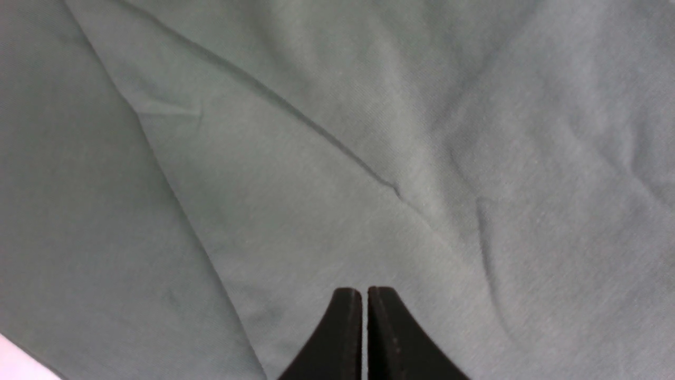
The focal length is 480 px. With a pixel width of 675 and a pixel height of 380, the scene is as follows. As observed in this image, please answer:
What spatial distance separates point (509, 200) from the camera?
0.16 m

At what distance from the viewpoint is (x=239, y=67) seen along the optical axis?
0.18 m

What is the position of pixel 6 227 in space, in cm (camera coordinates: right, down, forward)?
(-14.6, 1.2, 20.5)

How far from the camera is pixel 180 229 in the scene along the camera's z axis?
0.18m

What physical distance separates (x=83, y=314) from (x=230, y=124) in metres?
0.10

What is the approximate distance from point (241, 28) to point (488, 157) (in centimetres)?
10.1

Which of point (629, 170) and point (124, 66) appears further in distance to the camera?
point (124, 66)

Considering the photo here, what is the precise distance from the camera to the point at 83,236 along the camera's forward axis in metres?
0.20

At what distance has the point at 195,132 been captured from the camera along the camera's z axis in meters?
0.18

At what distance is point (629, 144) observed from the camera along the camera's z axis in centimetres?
14.8

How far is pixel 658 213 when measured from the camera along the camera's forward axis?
14.8 cm

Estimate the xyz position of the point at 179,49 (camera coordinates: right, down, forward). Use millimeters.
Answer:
(-65, -57, 185)

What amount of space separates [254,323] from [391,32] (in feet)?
0.38

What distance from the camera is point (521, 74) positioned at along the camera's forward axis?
15.5 centimetres

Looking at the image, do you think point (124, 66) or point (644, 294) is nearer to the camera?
point (644, 294)

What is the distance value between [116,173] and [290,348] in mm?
98

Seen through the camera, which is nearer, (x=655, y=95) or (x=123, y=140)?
(x=655, y=95)

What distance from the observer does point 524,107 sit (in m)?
0.15

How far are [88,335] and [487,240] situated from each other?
0.16m

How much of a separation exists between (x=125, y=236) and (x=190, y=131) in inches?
1.97

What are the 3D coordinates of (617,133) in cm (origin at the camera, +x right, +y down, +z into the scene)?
(8.4, -2.0, 14.9)
